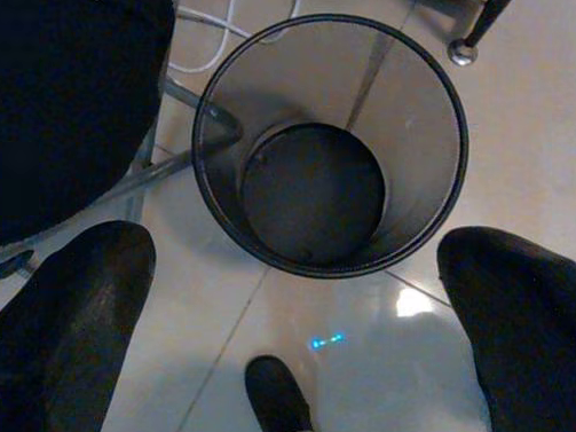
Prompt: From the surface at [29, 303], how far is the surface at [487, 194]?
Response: The distance is about 72.3 centimetres.

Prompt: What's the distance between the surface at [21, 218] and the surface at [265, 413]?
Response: approx 51.2 centimetres

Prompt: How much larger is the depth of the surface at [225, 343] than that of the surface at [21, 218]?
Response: The surface at [225, 343] sits 47.0 centimetres further back.

